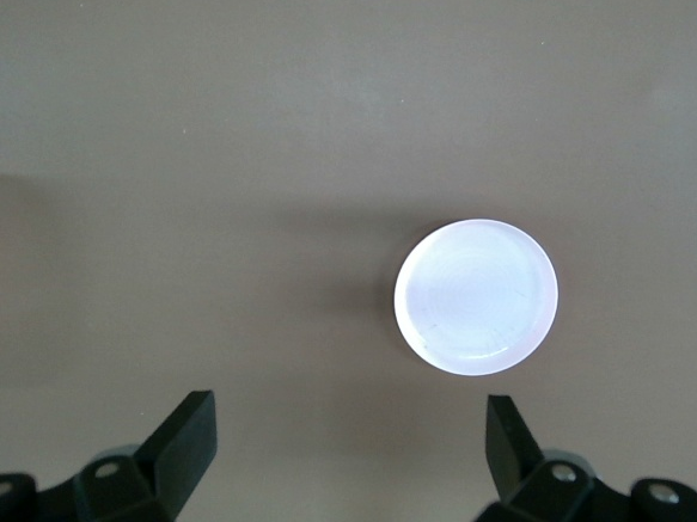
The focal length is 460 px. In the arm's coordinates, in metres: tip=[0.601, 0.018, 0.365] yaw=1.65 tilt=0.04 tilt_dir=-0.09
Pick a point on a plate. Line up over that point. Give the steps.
Plate: pixel (476, 283)
Spot straight below the gripper: (375, 238)
Error right in the image: about 0.116 m
Error up in the image: about -0.054 m
Image right, in the arm's axes = (cos(yaw), sin(yaw)) = (cos(1.65), sin(1.65)) = (-0.079, 0.997)
Image up, in the arm's axes = (-sin(yaw), cos(yaw)) = (-0.997, -0.079)
Move = error right * image right + error up * image up = 0.116 * (-0.079, 0.997) + (-0.054) * (-0.997, -0.079) = (0.045, 0.120) m
Target = tip + move = (0.601, 0.018) + (0.045, 0.120) = (0.646, 0.138) m
Distance to move = sqrt(0.045^2 + 0.120^2) = 0.128 m
Lined up to begin with (within 0.02 m)? 0.128 >= 0.02, so no
